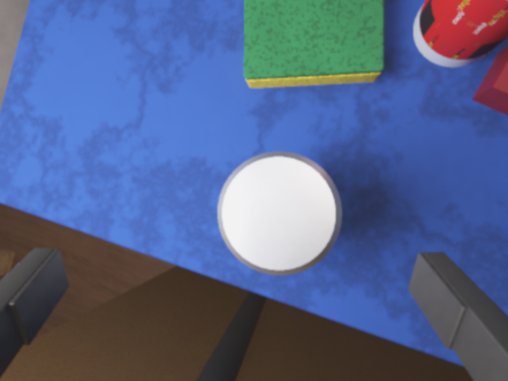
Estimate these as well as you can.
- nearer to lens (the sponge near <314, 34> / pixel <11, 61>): sponge near <314, 34>
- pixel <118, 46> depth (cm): 33.7
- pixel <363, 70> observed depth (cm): 27.5
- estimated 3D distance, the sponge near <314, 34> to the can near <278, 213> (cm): 16.6
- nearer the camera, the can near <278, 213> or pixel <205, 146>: can near <278, 213>
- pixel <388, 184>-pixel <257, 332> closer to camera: pixel <388, 184>
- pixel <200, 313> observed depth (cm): 82.5
